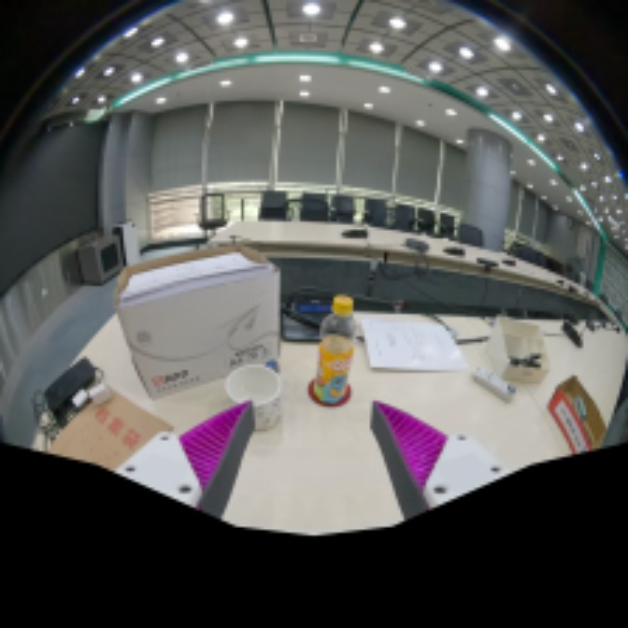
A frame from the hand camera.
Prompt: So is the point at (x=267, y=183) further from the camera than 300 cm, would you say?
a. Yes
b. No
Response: a.

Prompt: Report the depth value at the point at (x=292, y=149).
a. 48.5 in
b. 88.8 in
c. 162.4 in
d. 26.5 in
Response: c.

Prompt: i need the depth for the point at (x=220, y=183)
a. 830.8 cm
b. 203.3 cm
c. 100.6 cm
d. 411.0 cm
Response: d.

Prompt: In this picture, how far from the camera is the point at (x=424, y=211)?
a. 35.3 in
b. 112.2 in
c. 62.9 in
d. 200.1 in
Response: d.

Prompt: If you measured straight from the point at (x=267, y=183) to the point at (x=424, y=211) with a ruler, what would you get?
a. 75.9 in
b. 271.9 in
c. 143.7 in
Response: c.

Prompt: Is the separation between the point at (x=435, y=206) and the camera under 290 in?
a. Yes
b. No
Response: a.

